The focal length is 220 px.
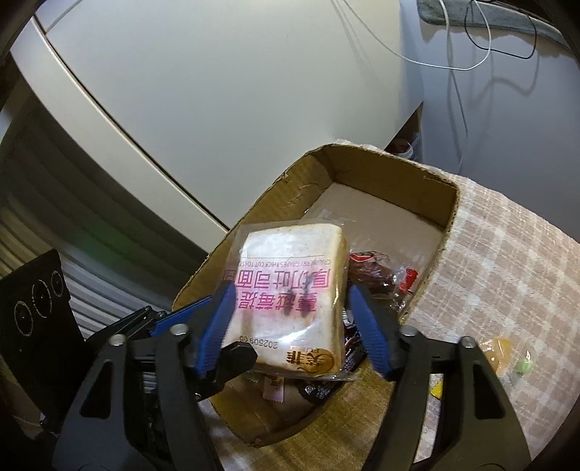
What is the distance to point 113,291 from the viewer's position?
1.084ft

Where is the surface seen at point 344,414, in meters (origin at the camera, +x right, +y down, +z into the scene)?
(0.045, 0.156, 0.135)

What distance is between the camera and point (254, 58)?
8.18 inches

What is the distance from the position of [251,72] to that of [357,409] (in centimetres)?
36.0

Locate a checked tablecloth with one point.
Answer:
[508,272]

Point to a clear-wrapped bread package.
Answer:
[290,286]

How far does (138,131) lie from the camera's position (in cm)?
17.1

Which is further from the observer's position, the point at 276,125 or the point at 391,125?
the point at 391,125

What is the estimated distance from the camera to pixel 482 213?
0.556 feet

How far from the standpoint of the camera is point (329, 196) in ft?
0.880

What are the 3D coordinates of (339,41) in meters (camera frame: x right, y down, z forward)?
(0.077, -0.300, 0.257)

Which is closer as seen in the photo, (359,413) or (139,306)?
(359,413)

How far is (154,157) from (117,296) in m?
0.335

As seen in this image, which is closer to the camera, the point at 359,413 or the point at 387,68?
the point at 359,413

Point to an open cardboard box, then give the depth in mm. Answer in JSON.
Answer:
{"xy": [399, 163], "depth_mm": 180}

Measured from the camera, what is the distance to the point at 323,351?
4.23 inches

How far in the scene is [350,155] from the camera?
0.741 feet

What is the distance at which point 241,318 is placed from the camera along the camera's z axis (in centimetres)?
13.4

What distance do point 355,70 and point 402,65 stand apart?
200mm

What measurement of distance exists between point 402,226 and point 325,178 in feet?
0.369
